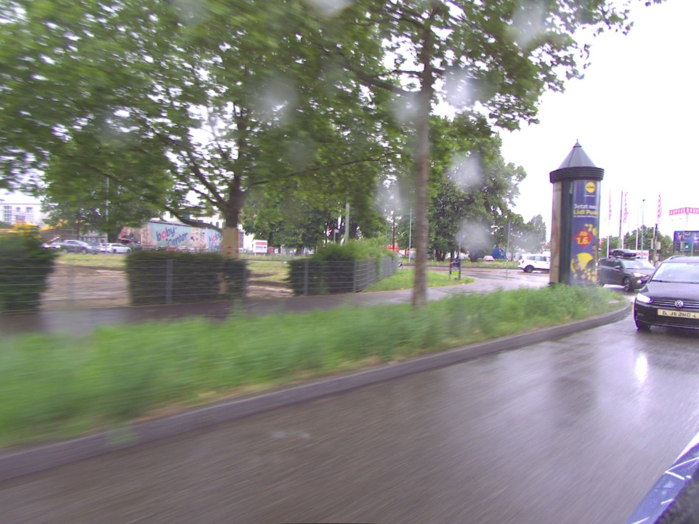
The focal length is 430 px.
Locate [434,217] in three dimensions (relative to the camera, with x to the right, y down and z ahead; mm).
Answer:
(12906, -6588, 66774)

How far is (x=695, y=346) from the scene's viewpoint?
7966mm

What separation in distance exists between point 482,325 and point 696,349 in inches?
138

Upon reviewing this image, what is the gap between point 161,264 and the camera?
12524 millimetres

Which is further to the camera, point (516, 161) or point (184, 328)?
point (516, 161)

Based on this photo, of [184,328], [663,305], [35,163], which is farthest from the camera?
[35,163]

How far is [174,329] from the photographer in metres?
7.79

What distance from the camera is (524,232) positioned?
7972cm

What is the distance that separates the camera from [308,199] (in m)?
21.7

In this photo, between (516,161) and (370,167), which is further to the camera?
(516,161)

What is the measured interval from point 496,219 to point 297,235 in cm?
3352

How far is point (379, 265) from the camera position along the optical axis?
2280 centimetres

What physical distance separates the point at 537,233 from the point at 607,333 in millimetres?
73011

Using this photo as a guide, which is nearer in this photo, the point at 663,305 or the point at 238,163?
the point at 663,305

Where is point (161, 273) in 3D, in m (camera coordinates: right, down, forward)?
(-5.55, 0.33, 12.56)

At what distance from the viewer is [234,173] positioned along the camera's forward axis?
45.5 feet

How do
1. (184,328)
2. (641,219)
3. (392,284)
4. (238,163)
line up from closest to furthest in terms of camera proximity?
(184,328) → (238,163) → (392,284) → (641,219)

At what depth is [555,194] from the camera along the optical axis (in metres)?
15.6

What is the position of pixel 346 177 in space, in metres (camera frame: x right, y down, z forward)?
(-0.15, -3.32, 17.77)

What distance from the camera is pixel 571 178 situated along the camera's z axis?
1497cm

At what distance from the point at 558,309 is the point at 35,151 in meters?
15.9

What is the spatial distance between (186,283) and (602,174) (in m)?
13.9

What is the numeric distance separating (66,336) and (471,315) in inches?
284
